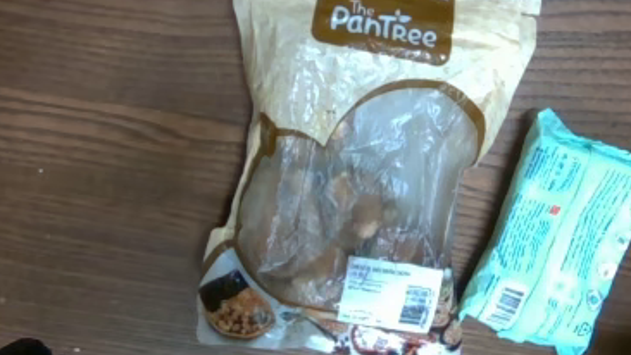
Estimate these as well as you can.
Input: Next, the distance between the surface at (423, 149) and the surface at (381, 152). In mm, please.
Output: Straight-line distance, the surface at (423, 149) to the surface at (381, 152): 21 millimetres.
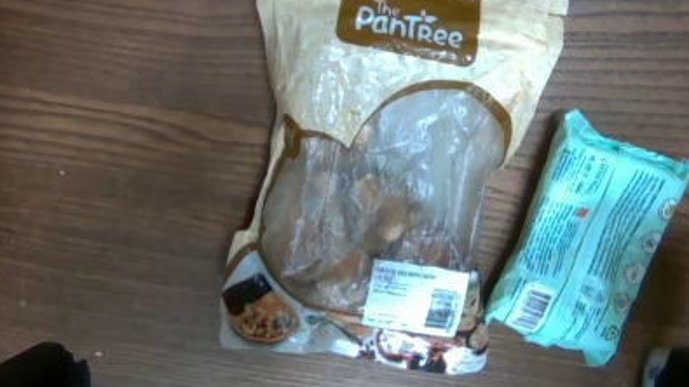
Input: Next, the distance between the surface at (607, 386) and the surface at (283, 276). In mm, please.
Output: Straight-line distance, the surface at (607, 386) to the surface at (283, 276): 207 millimetres.
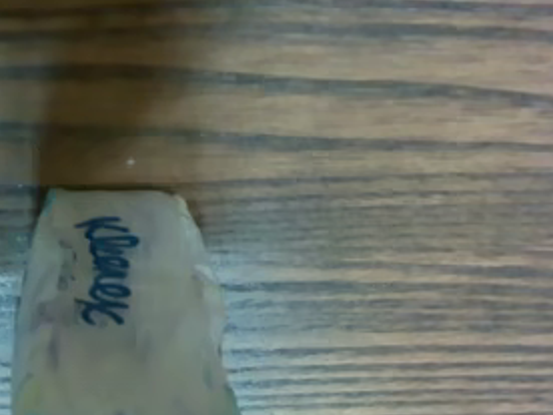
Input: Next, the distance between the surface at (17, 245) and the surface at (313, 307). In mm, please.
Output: Straight-line distance, the surface at (17, 245) to the surface at (313, 307): 57 millimetres.
